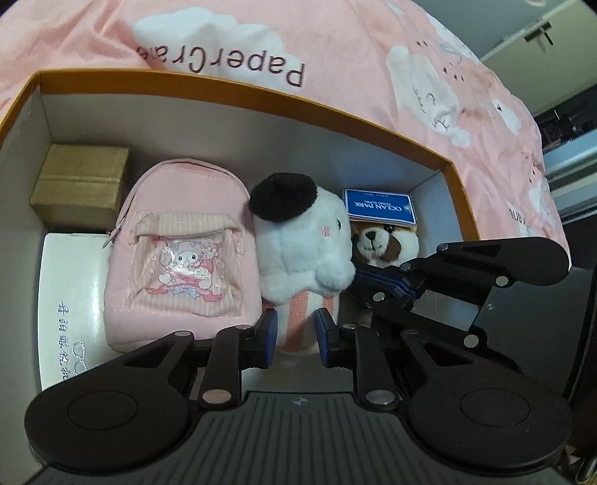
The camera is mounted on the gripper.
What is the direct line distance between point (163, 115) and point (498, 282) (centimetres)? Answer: about 19.8 cm
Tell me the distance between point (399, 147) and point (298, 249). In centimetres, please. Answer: about 10.5 cm
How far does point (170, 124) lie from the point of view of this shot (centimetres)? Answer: about 13.2 cm
